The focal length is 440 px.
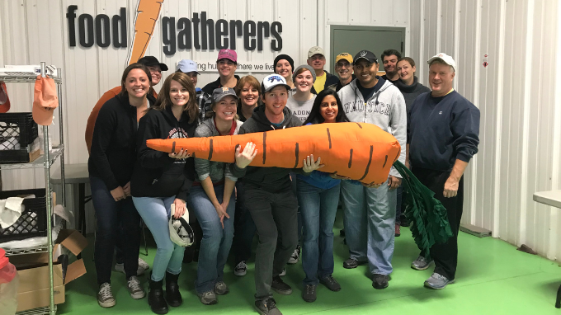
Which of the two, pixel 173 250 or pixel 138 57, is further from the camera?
pixel 138 57

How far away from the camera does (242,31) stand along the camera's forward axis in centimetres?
458

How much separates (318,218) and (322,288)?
548 millimetres

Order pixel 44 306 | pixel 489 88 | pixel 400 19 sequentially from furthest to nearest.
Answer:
pixel 400 19 → pixel 489 88 → pixel 44 306

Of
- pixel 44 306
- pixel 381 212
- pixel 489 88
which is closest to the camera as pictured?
pixel 44 306

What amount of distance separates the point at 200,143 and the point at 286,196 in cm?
63

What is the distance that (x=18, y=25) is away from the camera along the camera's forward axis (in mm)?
4004

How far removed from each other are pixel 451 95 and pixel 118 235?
2.63m

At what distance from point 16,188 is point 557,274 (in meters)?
4.67

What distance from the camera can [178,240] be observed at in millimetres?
2586

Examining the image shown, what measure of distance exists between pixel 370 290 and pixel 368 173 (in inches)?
37.9

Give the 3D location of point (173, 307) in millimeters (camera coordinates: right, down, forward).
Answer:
(-674, 945, 2748)

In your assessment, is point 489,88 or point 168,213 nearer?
point 168,213

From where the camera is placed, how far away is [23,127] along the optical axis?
2.46 m

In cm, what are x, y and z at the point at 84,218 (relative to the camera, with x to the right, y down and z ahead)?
(-176, 54, 391)

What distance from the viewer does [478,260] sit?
354 centimetres

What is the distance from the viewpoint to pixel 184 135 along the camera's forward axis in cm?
268

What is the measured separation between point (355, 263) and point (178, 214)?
4.95ft

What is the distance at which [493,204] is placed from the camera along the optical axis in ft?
13.4

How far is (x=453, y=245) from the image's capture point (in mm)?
3053

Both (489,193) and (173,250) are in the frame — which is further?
(489,193)

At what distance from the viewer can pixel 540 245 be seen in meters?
3.64

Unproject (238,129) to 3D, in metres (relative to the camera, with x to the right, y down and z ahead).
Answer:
(-0.26, -0.18, 2.71)
